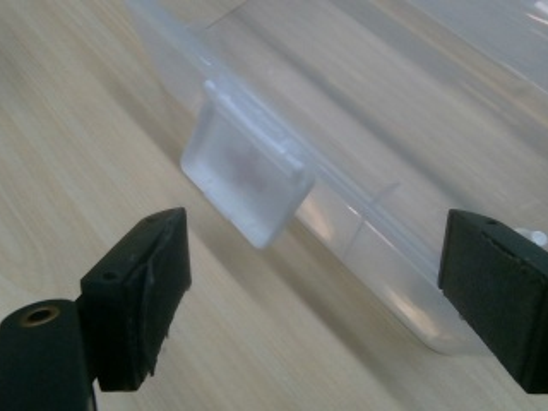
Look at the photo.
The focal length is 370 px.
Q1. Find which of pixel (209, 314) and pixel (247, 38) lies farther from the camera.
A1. pixel (247, 38)

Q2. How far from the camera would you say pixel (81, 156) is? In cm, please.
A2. 26.8 cm

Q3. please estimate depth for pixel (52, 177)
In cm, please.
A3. 26.3 cm

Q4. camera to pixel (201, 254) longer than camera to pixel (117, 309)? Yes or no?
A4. yes

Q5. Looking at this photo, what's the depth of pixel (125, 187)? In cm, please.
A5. 25.8 cm

